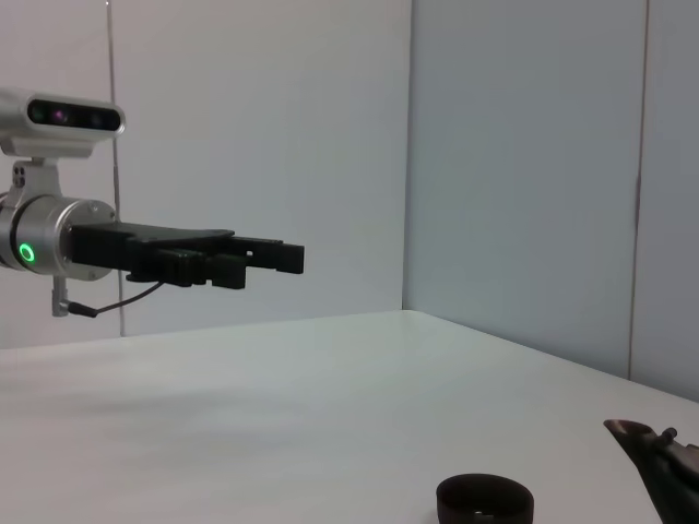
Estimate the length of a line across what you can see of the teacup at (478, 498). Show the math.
Real size ~ 5.0 cm
Opposite edges: (437, 498), (533, 498)
Size in pixels = 533 - 437 = 96 px
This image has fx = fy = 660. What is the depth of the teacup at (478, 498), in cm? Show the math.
Distance = focal length * real size / size in pixels = 660 * 5.0 / 96 = 34.4 cm
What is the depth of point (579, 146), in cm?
70.4
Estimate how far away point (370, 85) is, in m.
0.907
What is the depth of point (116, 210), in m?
0.766
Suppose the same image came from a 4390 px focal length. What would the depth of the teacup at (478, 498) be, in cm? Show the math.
Distance = focal length * real size / size in pixels = 4390 * 5.0 / 96 = 228.6 cm
